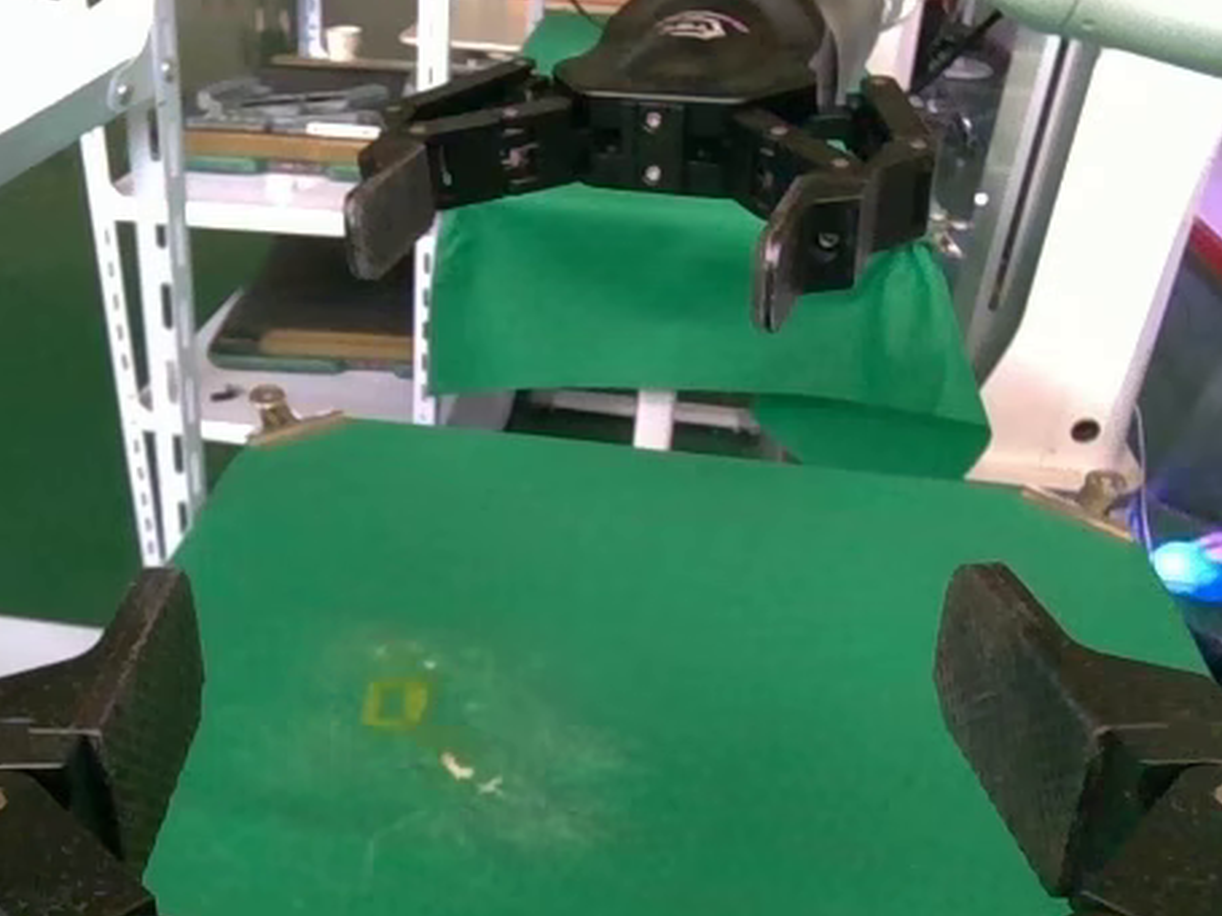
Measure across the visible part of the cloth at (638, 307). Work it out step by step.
Actual size ≈ 61.9 cm
Edge pixels: (437, 267), (971, 373)
Size in pixels = sqrt((971 - 437)^2 + (373 - 267)^2) = 544 px
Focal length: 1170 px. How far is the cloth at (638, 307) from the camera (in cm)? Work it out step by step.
Distance = focal length * actual size / size in pixels = 1170 * 61.9 / 544 = 133.1 cm
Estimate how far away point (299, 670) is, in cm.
60.3
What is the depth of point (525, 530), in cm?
71.8
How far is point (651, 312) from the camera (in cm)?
137.6
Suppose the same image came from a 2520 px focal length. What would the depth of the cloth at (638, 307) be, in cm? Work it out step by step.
Distance = focal length * actual size / size in pixels = 2520 * 61.9 / 544 = 286.7 cm
